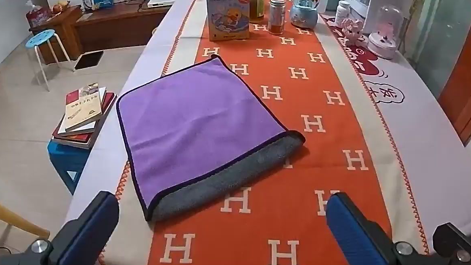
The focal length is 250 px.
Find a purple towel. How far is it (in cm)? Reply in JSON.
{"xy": [199, 135], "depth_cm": 46.1}
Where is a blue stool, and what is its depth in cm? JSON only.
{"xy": [42, 36], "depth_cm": 168.7}
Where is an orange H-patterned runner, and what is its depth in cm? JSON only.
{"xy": [262, 242], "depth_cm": 32.3}
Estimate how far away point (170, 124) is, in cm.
48.5
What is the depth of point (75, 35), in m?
2.135
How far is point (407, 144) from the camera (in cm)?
42.5
